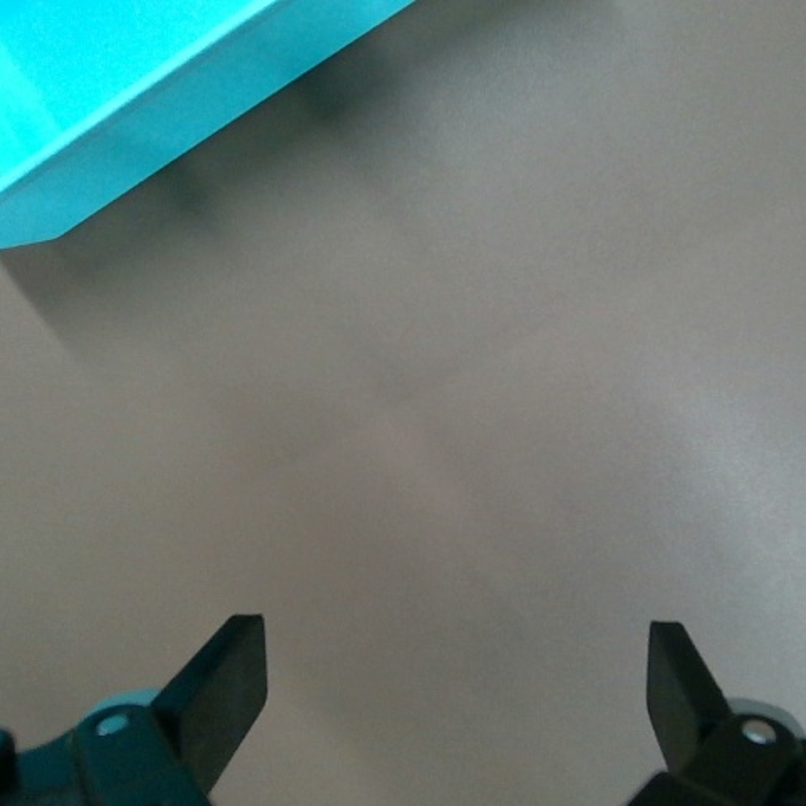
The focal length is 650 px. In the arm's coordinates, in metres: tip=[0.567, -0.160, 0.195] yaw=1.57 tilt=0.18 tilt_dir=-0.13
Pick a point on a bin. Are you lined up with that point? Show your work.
Bin: at (108, 116)
Going straight down, the gripper lands at: (488, 429)
Offset right in the picture: about -0.123 m
Offset up in the picture: about 0.144 m
Picture right, in the arm's axes = (cos(yaw), sin(yaw)) = (cos(1.57), sin(1.57)) = (0.001, 1.000)
Picture up, in the arm's axes = (-sin(yaw), cos(yaw)) = (-1.000, 0.001)
Move = offset right * picture right + offset up * picture up = -0.123 * (0.001, 1.000) + 0.144 * (-1.000, 0.001) = (-0.144, -0.123) m
Target = tip + move = (0.567, -0.160) + (-0.144, -0.123) = (0.423, -0.283) m
Distance to move = sqrt((-0.144)^2 + (-0.123)^2) = 0.189 m
Lined up (within 0.02 m)? 0.189 >= 0.02, so no
